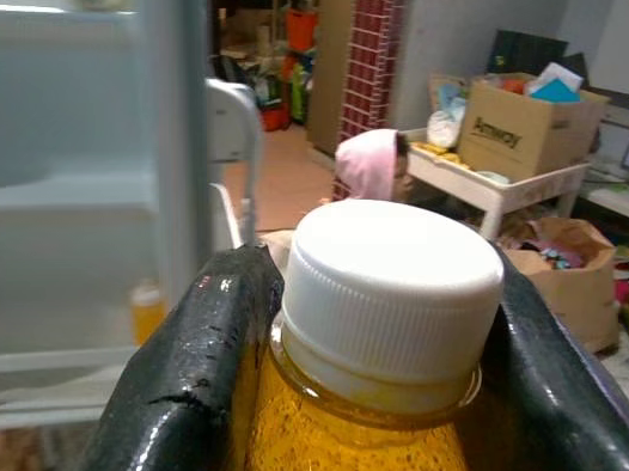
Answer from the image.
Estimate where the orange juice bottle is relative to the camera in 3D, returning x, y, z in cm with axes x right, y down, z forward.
[-22.1, 10.6, 66.2]
